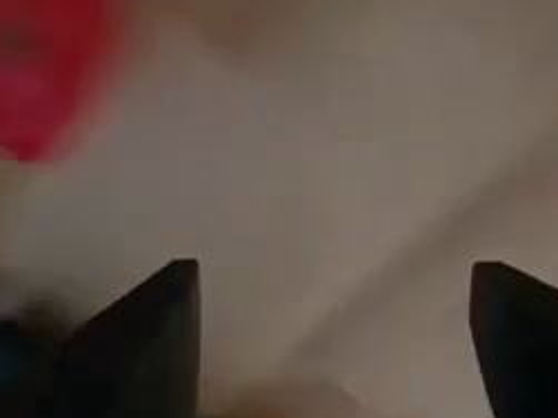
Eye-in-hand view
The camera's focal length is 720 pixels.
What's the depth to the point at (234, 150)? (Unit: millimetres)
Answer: 186 millimetres
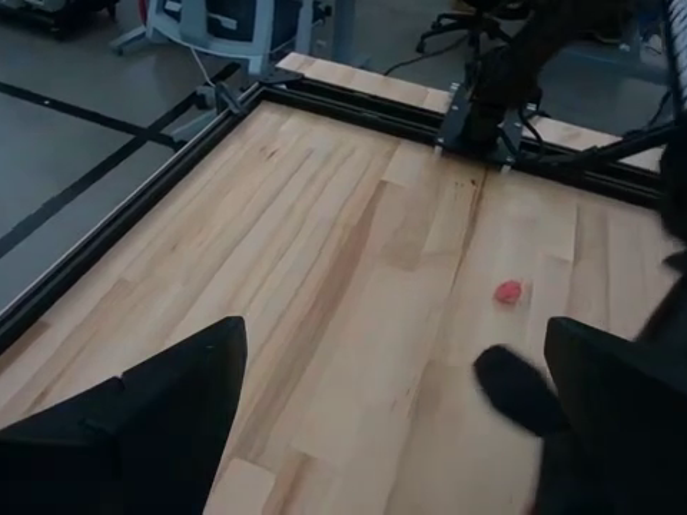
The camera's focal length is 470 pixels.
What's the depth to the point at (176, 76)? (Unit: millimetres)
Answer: 2567 millimetres
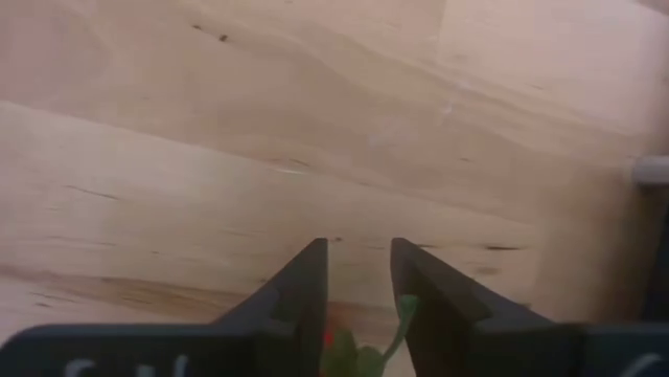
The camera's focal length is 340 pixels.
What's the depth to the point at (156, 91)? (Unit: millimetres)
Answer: 105 millimetres
